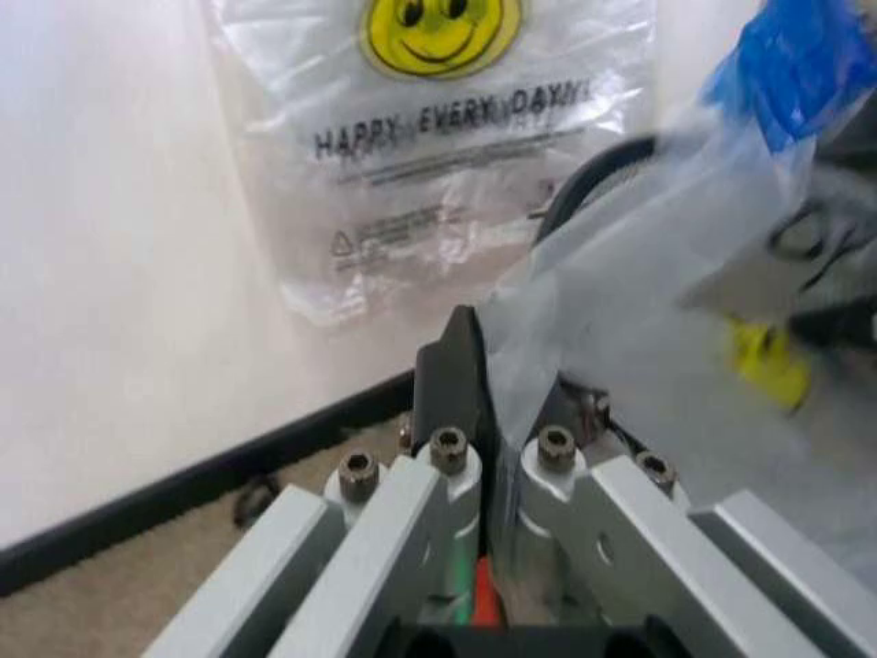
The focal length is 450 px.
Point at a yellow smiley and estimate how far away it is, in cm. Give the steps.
Location: (415, 37)
Edge pixels: (362, 39), (513, 39)
Span in pixels = 513 - 362 = 151 px
Physical span ≈ 12.1 cm
Depth = focal length · physical span / span in pixels = 450 · 12.1 / 151 = 36.1 cm
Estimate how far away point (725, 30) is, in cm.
54.1
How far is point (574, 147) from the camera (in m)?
0.40
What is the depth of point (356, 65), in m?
0.33
